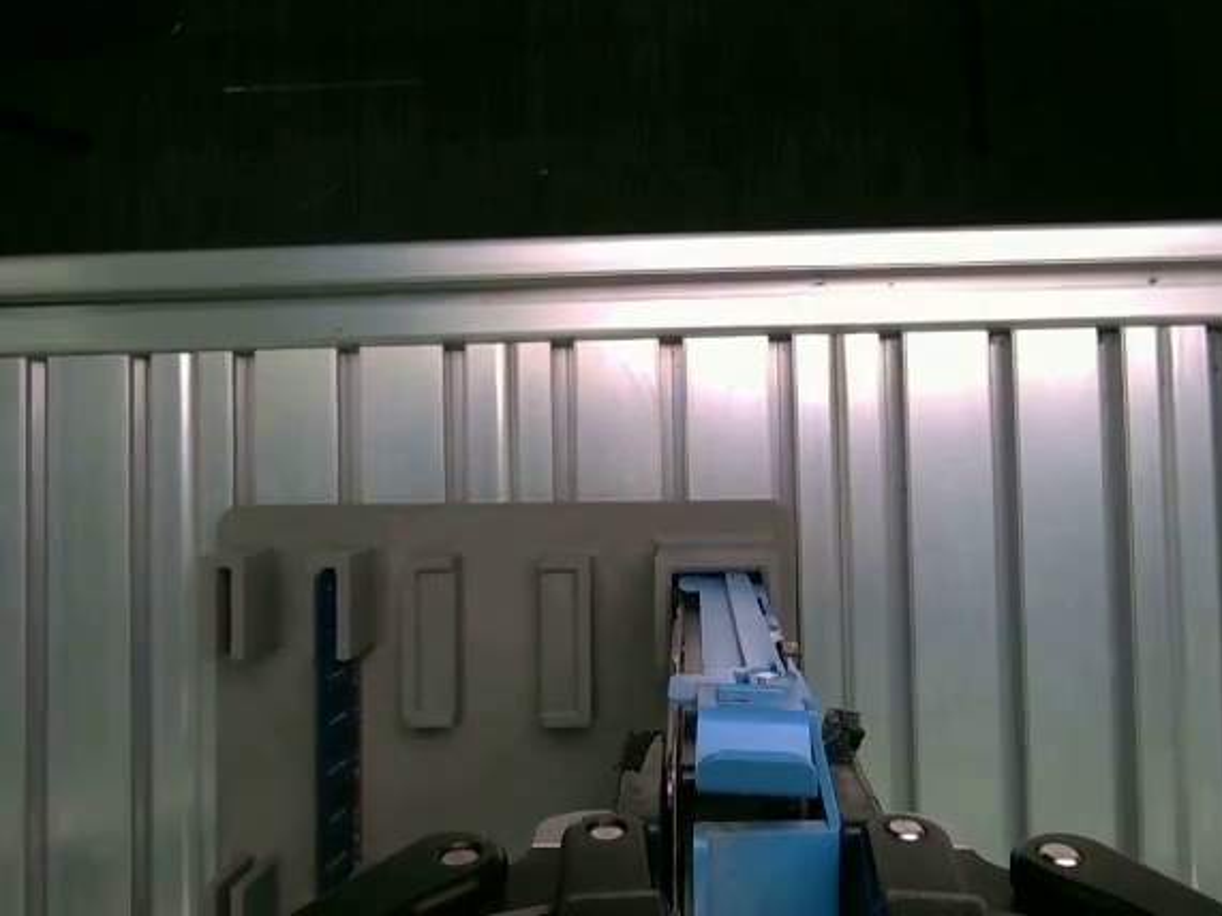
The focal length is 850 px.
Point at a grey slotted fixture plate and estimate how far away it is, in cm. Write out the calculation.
Position in the image: (516, 660)
Endpoints: (499, 506), (507, 849)
Size in pixels = sqrt((507 - 499)^2 + (849 - 506)^2) = 343 px
Actual size: about 12.0 cm
Depth = focal length * actual size / size in pixels = 850 * 12.0 / 343 = 29.7 cm
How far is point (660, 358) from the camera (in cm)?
30.9
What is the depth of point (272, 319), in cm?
30.8
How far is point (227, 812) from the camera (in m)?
0.298
